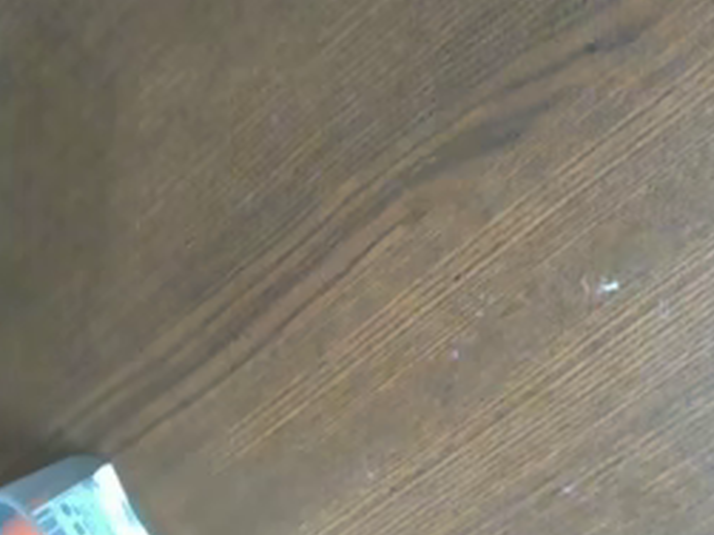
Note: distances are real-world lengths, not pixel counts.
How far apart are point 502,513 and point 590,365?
0.063 meters

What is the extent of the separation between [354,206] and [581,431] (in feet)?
0.369

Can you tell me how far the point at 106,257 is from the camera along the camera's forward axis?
36.1 cm

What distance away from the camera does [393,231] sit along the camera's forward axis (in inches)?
13.20

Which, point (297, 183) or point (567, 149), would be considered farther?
point (297, 183)

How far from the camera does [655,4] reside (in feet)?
1.011

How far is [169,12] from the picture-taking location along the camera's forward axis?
346 mm

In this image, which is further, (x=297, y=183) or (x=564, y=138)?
(x=297, y=183)

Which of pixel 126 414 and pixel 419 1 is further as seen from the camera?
pixel 126 414

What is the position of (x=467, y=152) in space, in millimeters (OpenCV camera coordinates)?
(39, -41, 327)

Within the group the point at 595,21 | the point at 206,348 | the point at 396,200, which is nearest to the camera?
the point at 595,21

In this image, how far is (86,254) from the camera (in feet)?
1.192

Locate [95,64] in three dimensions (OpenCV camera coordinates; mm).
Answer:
(-103, -80, 354)

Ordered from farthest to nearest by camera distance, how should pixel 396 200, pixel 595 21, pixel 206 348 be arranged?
pixel 206 348, pixel 396 200, pixel 595 21

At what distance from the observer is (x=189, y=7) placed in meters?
0.344

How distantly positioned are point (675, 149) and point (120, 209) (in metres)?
0.205

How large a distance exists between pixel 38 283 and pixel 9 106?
0.237 ft

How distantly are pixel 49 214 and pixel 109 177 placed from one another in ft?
0.101

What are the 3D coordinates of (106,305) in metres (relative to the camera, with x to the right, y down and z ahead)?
(-0.100, 0.015, 0.363)

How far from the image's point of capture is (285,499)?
0.355 meters

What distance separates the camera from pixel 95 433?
37.0 cm

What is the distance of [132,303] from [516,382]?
15.0cm

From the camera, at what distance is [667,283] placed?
1.039 feet
